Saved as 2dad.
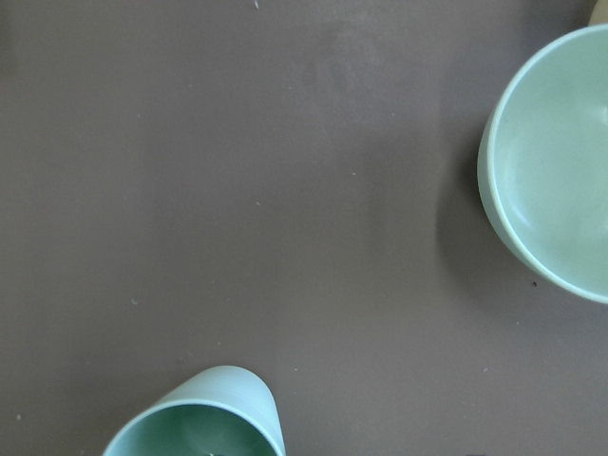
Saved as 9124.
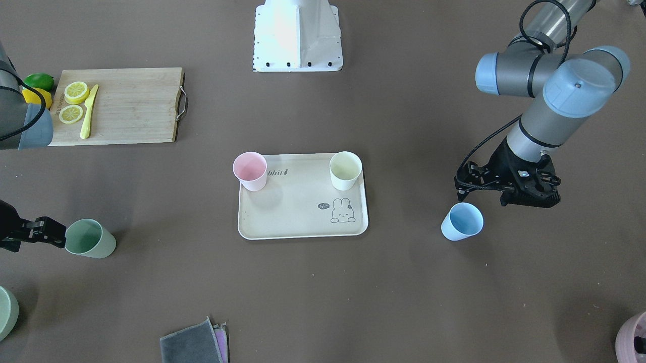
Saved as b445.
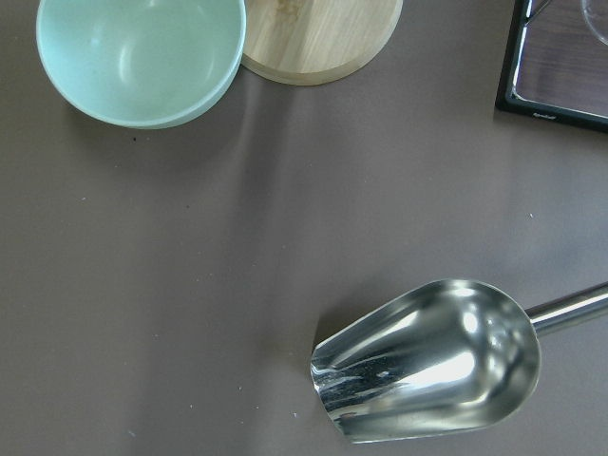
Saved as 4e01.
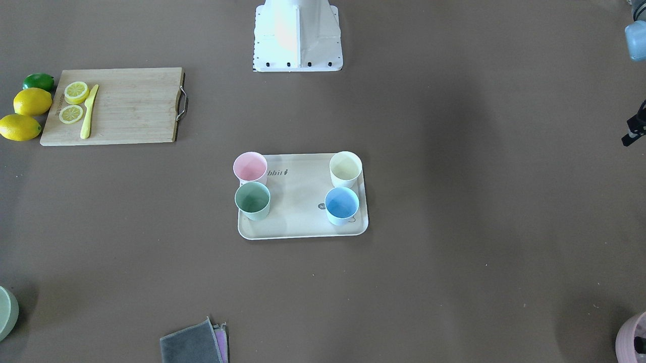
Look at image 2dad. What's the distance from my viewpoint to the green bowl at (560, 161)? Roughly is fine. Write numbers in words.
two hundred fifty-six millimetres
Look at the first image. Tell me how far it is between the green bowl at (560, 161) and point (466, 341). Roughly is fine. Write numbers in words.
one hundred eighteen millimetres
